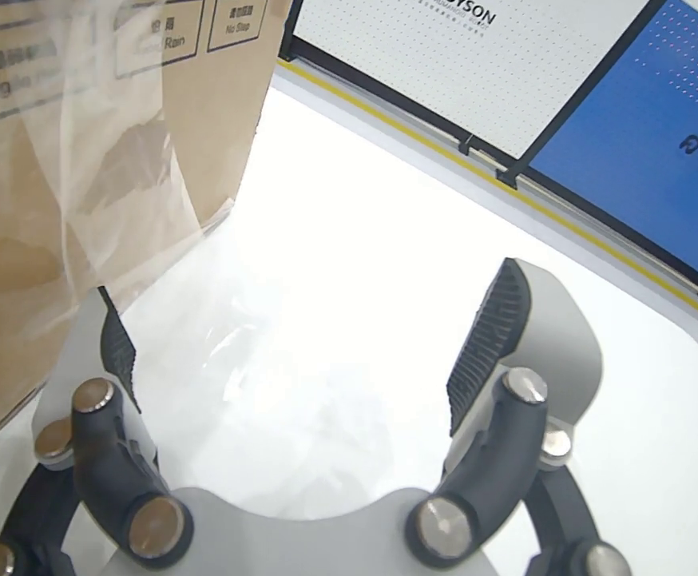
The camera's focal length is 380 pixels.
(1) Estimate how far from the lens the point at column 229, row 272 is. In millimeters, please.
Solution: Approx. 193mm.
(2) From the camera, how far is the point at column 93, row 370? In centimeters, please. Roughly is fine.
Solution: Approx. 8cm.
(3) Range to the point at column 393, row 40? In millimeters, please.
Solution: Approx. 1921mm.
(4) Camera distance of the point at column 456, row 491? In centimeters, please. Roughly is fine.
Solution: Approx. 7cm.
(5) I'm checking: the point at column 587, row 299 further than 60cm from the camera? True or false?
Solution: False.
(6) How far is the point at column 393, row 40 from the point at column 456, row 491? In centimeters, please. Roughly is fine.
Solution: Approx. 229cm.
